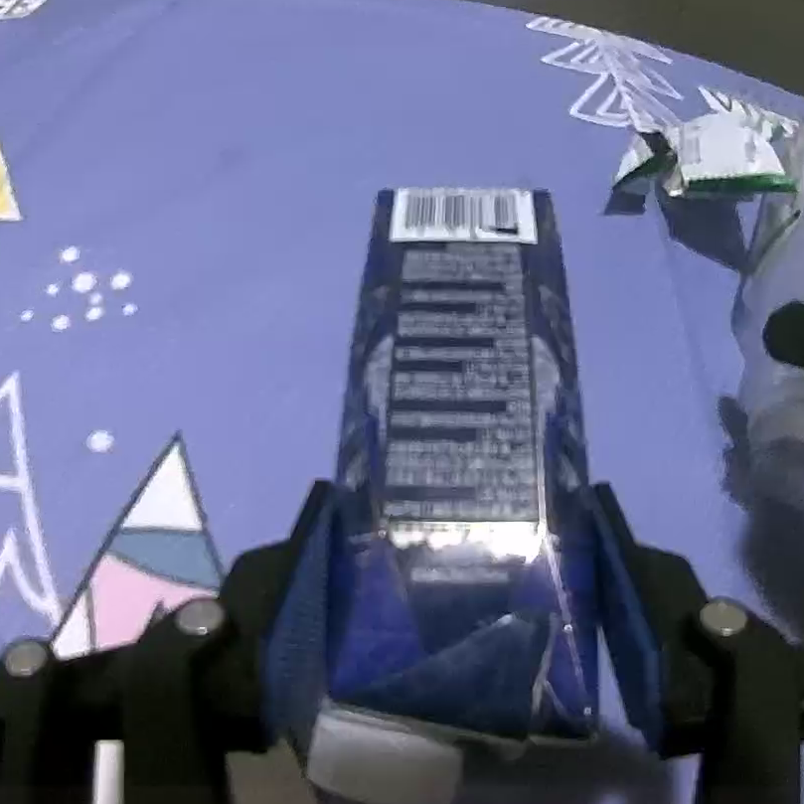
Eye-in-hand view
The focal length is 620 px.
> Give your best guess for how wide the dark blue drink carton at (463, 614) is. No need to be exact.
About 4 cm
